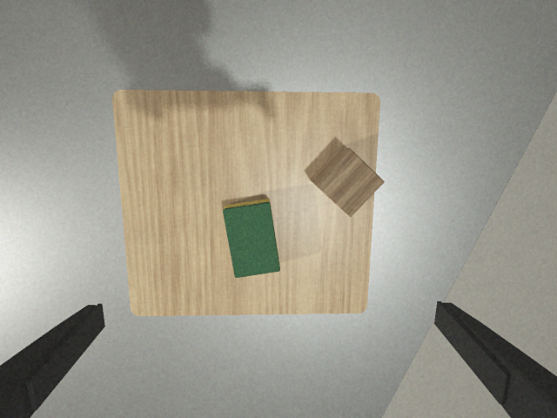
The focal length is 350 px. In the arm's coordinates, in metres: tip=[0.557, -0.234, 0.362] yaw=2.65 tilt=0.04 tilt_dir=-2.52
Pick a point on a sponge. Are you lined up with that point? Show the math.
Sponge: at (251, 238)
Going straight down, the gripper lands at: (266, 182)
Offset right in the image ≈ -0.017 m
Offset up in the image ≈ -0.063 m
Image right, in the arm's axes = (cos(yaw), sin(yaw)) = (cos(2.65), sin(2.65)) = (-0.882, 0.472)
Image up, in the arm's axes = (-sin(yaw), cos(yaw)) = (-0.472, -0.882)
Move = offset right × image right + offset up × image up = -0.017 × (-0.882, 0.472) + (-0.063) × (-0.472, -0.882) = (0.045, 0.048) m
Target = tip + move = (0.557, -0.234) + (0.045, 0.048) = (0.602, -0.186) m
Distance to move = √(0.045² + 0.048²) = 0.066 m
Lined up (within 0.02 m)? 0.066 ≥ 0.02, so no
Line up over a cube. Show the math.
Cube: at (347, 180)
Going straight down, the gripper lands at: (266, 182)
Offset right in the image ≈ 0.088 m
Offset up in the image ≈ 0.010 m
Image right, in the arm's axes = (cos(yaw), sin(yaw)) = (cos(2.65), sin(2.65)) = (-0.882, 0.472)
Image up, in the arm's axes = (-sin(yaw), cos(yaw)) = (-0.472, -0.882)
Move = offset right × image right + offset up × image up = 0.088 × (-0.882, 0.472) + 0.010 × (-0.472, -0.882) = (-0.082, 0.033) m
Target = tip + move = (0.557, -0.234) + (-0.082, 0.033) = (0.475, -0.201) m
Distance to move = √((-0.082)² + 0.033²) = 0.088 m
Lined up before the move (within 0.02 m)? 0.088 ≥ 0.02, so no
